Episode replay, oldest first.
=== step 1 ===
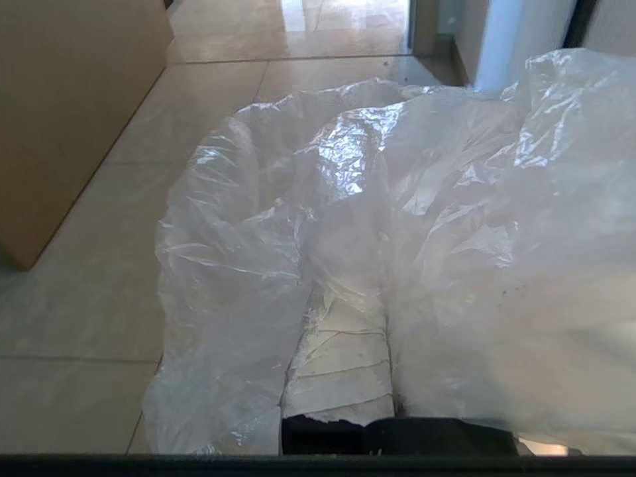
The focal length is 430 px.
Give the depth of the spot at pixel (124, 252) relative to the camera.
roughly 105.6 cm
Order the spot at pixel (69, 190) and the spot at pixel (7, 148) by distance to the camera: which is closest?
the spot at pixel (7, 148)
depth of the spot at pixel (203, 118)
roughly 142.6 cm
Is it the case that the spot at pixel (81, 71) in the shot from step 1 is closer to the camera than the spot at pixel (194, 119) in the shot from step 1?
yes
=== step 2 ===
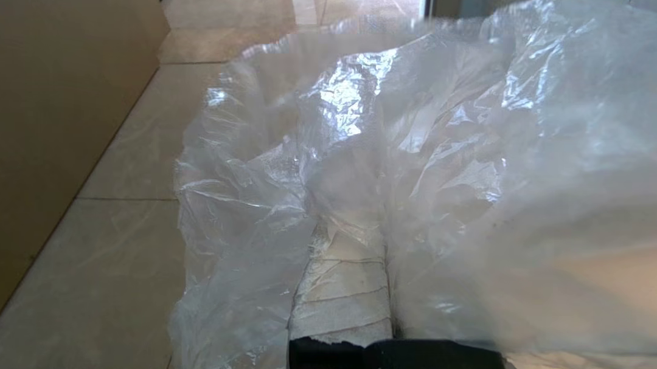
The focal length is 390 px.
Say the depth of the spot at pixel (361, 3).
roughly 162.3 cm
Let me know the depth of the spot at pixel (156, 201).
roughly 101.2 cm
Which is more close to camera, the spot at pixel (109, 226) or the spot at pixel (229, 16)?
the spot at pixel (109, 226)
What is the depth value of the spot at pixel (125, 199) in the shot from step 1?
roughly 119.1 cm
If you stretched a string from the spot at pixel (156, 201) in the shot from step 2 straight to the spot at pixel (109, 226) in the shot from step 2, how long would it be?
roughly 12.2 cm
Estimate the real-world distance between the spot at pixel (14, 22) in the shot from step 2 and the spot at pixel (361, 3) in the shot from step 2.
roughly 119.3 cm
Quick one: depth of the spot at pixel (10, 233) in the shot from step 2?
roughly 85.5 cm
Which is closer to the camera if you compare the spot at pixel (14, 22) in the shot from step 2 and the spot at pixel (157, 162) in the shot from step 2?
the spot at pixel (14, 22) in the shot from step 2
